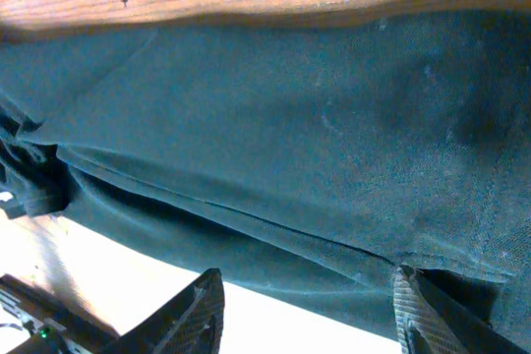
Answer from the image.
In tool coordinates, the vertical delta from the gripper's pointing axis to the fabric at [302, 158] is 10 millimeters up.
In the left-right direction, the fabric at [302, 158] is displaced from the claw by 3 millimeters to the left.
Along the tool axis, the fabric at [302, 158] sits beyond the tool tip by 82 millimeters.
